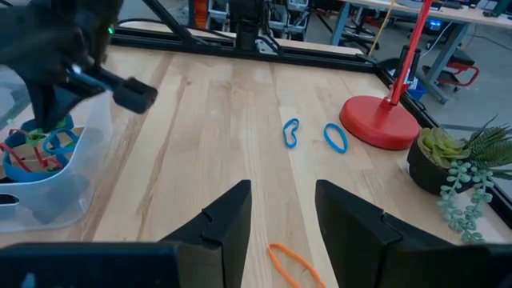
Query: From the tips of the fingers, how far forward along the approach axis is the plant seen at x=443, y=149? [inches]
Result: 9.1
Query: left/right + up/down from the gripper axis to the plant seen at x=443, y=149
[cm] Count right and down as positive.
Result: (24.5, 7.3)
